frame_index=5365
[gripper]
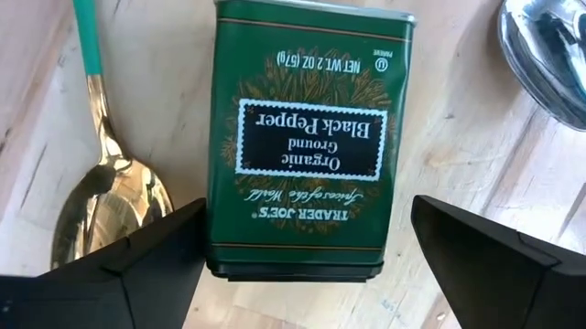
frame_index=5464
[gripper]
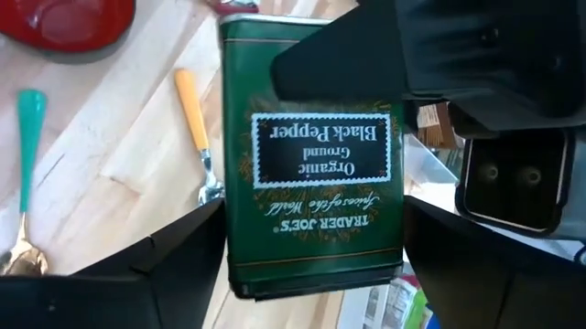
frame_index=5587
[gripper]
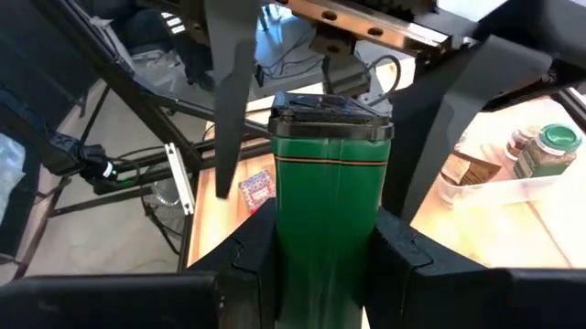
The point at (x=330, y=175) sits 7 centimeters from the camera.
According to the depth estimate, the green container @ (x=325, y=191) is 7 centimeters from the camera.
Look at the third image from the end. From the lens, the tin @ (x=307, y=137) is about 9 centimeters away.
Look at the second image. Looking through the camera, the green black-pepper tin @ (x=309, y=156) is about 9 centimeters away.
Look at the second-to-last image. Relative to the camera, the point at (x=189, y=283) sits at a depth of 7 centimeters.
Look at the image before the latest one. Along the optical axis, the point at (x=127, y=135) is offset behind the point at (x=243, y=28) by 22 centimeters.
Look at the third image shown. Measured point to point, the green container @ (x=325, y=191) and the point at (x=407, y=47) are 9 centimeters apart.
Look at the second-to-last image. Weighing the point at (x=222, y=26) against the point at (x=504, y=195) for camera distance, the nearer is the point at (x=222, y=26).
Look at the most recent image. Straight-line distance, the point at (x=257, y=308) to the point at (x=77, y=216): 236 centimeters.
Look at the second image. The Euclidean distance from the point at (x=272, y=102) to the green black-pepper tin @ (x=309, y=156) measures 2 centimeters.
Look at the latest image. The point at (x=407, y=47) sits 13 centimeters from the camera.
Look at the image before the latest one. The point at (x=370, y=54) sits 8 centimeters from the camera.
